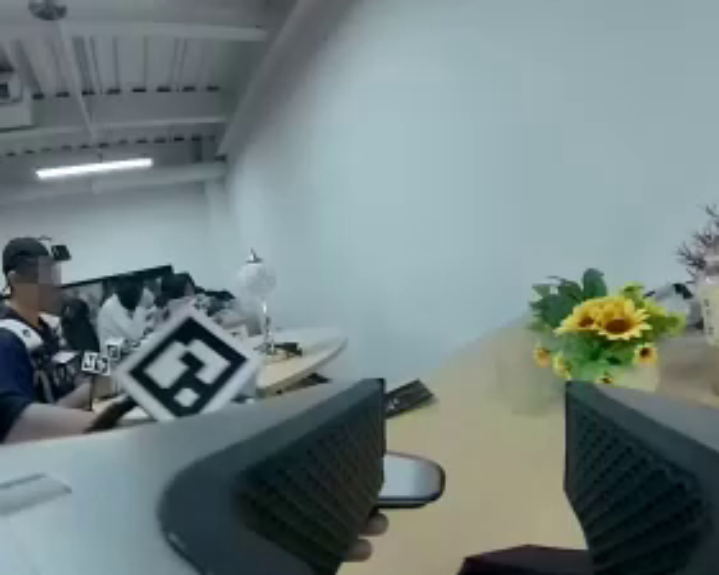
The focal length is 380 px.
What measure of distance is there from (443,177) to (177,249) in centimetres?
405.9

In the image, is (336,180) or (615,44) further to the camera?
(336,180)

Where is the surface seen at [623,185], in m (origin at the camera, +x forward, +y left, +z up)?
(0.846, -0.698, 0.255)

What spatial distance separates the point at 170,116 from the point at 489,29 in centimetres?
351.2

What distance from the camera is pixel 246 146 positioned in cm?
348.4

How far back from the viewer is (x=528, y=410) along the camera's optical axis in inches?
23.86

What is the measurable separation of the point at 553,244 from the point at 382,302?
1109 mm

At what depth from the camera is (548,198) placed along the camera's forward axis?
1.074m

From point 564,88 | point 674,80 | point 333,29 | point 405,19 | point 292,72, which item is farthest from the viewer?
point 292,72

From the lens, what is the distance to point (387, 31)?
152.4 centimetres

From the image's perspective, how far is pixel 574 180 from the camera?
976 mm

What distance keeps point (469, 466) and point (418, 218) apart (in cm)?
126.7

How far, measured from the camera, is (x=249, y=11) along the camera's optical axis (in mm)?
2327

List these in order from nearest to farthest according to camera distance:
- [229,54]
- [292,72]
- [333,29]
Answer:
[333,29], [292,72], [229,54]

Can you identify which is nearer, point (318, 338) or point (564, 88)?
point (564, 88)

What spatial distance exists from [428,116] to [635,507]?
1572 millimetres

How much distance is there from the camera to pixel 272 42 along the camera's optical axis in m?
2.402

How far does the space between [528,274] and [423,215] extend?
0.569 m

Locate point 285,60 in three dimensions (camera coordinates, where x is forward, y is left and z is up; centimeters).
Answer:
(248.6, 60.0, 154.5)

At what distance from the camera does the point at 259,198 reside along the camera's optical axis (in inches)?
135.64

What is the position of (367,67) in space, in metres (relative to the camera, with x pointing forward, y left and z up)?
(1.714, 0.010, 1.057)

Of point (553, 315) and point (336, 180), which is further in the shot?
point (336, 180)

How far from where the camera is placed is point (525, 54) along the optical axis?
38.51 inches
